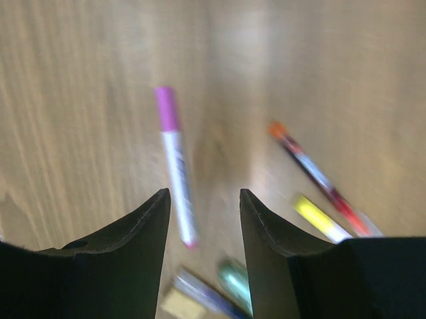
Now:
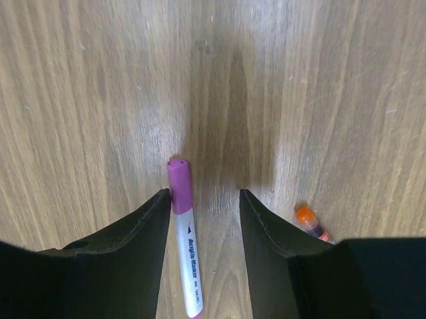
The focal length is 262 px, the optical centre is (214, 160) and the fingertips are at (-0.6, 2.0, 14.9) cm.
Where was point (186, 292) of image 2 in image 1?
[180, 216]
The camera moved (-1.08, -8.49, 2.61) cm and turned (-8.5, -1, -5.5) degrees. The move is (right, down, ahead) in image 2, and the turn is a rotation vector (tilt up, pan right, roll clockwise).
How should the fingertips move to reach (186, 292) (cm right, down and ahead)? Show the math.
In image 1: (180, 216)
Lens distortion: small
Corrected for the turn = (180, 216) rotated by (8.5, 1, 5.5) degrees = (182, 173)
Shift in y = 173 − 292 = -119 px
Pixels from centre = 173 − 160 = 13 px
Depth = (focal length × move down − pixels from centre × move ahead) / shift = (262 × (-8.49) − 13 × 2.61) / (-119) = (-2224.38 − 33.93) / (-119) = -2258.31 / (-119) = 19.0 cm
Right of the camera = (x − centre x) × depth / focal length = (186 − 214) × 19.0 / 262 = -2.0 cm
Down from the camera = (y − centre y) × depth / focal length = (292 − 160) × 19.0 / 262 = 9.6 cm
From the fingertips = (right, down, depth) − fingertips = (-2.0, 9.6, 19.0) − (-0.6, 2.0, 14.9) = (-1.4, 7.6, 4.1) cm
Is that point where the fingertips would close? no
